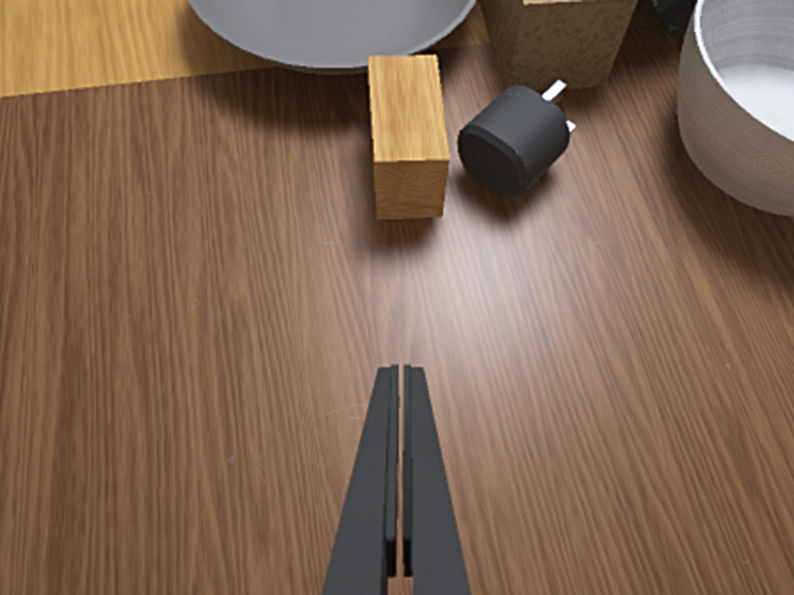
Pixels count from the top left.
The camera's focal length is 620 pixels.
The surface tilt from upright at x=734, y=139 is 10°.
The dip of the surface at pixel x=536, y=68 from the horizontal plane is 90°.
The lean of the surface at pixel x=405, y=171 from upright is 0°.
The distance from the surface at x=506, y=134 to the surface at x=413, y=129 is 4 cm.
